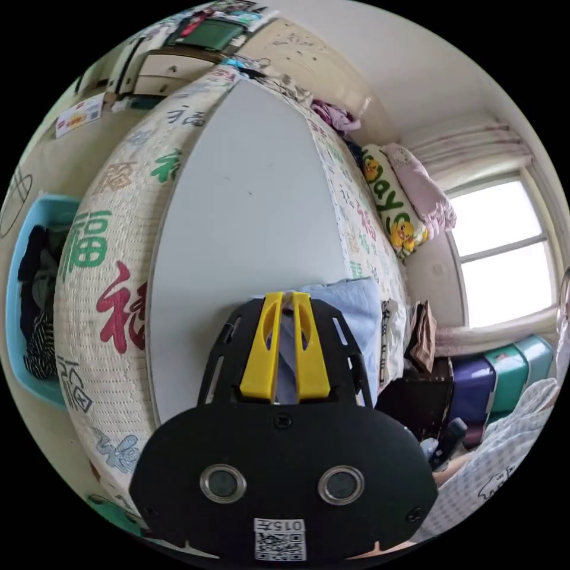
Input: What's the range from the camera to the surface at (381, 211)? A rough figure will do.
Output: Around 1.22 metres.
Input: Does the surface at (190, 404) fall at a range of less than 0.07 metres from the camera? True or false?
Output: False.
